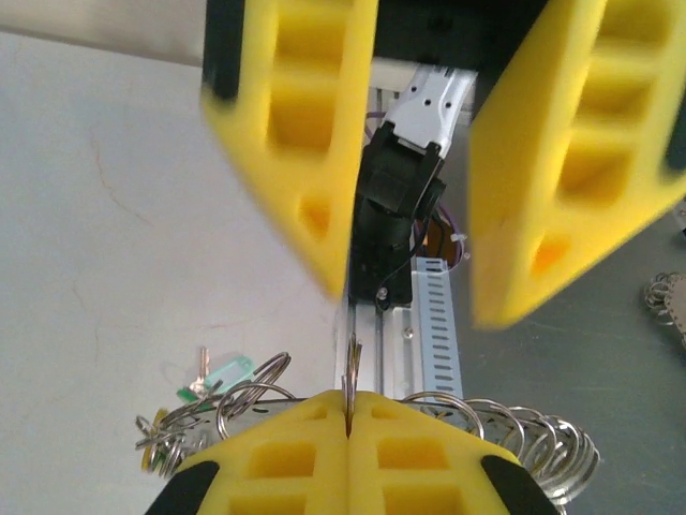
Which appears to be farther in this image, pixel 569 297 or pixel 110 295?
pixel 569 297

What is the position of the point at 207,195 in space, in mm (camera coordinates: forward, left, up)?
(509, 165, 74)

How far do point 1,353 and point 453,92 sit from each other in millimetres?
463

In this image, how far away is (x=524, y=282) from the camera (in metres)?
0.070

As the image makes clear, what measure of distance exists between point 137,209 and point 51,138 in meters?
0.164

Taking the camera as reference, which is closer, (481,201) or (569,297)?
(481,201)

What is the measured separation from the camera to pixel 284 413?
80 millimetres

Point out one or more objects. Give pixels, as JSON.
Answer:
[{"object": "small wire split ring", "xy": [351, 370]}, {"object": "keyring", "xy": [223, 406]}]

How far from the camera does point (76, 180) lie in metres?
0.489

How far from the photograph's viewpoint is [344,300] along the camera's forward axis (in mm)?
455

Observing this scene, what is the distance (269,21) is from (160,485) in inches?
14.51

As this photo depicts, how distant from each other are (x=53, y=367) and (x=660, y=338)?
2.116 feet

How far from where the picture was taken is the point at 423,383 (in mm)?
415

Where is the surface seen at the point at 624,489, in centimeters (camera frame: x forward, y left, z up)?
(38.7, -26.0, -21.6)

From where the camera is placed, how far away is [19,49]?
60.9cm

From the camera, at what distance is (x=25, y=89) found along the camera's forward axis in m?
0.564

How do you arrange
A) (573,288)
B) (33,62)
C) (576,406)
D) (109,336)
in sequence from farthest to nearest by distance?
(33,62)
(573,288)
(576,406)
(109,336)

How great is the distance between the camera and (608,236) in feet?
0.224
